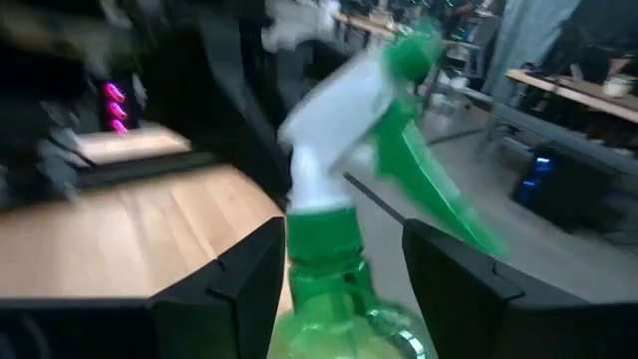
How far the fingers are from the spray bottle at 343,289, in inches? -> I'd put it at 1.0in.
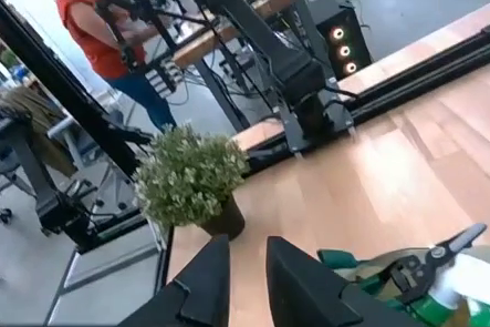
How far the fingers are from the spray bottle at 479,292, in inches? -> I'd put it at 8.6in.
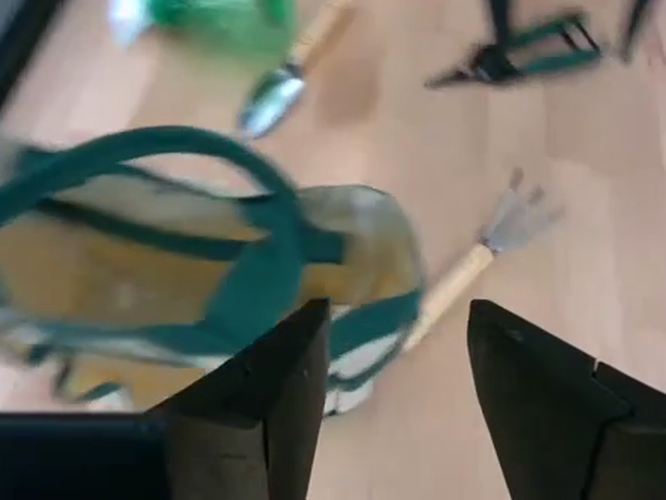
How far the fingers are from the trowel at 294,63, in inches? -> I'd put it at 13.4in.
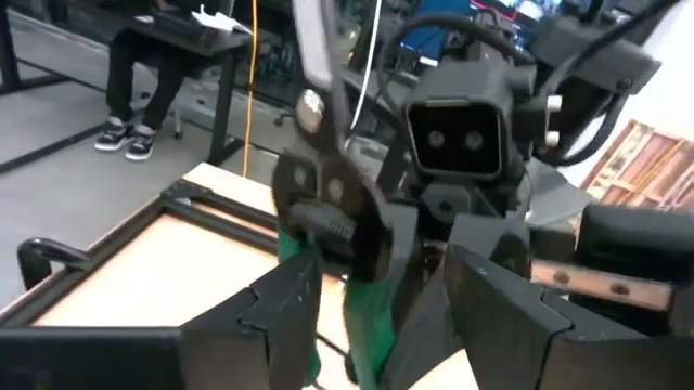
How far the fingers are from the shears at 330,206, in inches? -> I'd put it at 1.0in.
